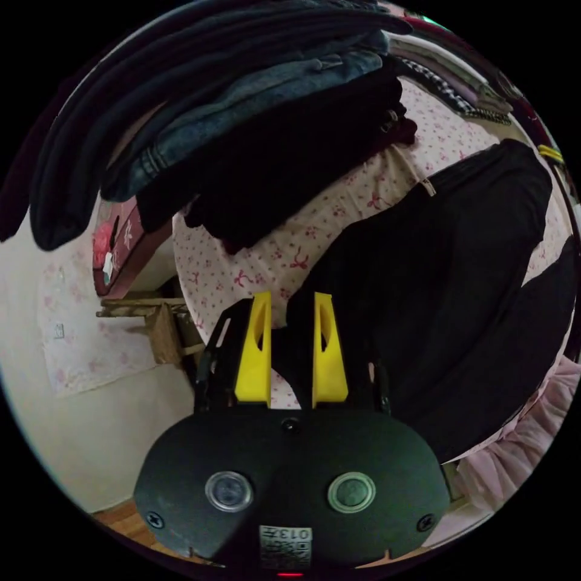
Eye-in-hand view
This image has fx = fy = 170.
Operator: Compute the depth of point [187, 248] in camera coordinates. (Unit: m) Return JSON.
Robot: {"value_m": 0.333}
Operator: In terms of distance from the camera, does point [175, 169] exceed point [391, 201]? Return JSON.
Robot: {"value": false}
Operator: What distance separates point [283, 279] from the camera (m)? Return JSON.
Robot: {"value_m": 0.263}
